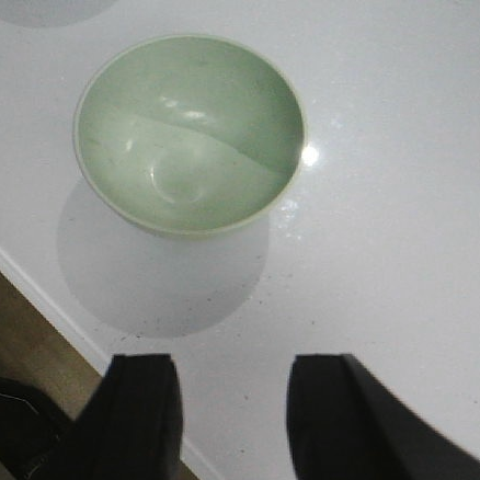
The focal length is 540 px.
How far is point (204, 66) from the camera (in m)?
0.335
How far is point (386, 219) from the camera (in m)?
0.362
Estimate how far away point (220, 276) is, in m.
0.341
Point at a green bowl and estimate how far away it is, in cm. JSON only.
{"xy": [189, 130], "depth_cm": 35.7}
